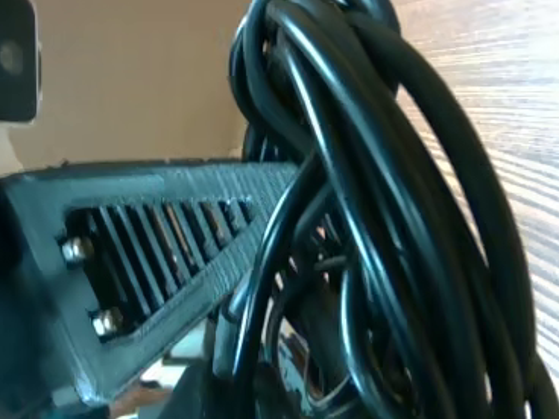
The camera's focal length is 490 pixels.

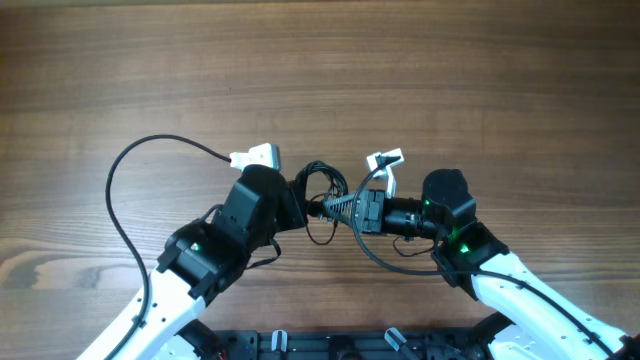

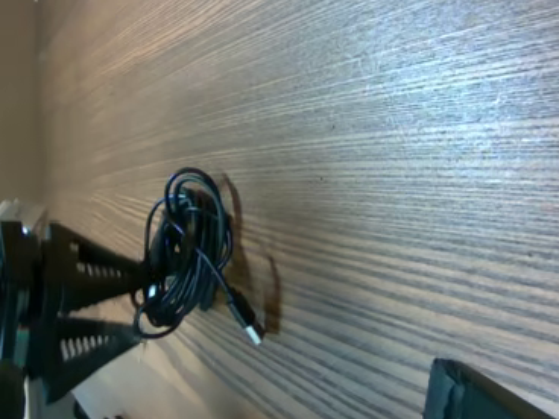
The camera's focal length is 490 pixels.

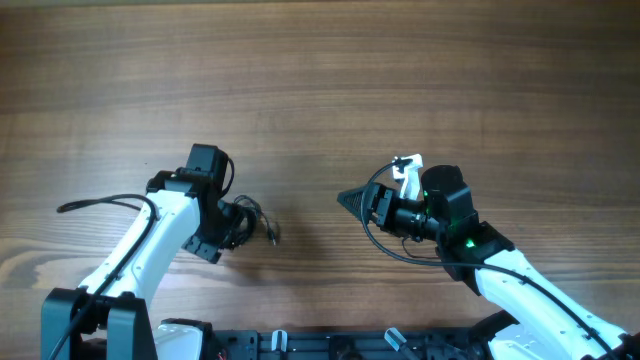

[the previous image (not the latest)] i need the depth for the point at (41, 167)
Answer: 79.4 cm.
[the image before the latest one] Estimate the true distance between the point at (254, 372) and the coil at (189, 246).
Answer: 8.7 cm.
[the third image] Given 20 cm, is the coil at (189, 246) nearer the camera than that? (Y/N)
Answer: N.
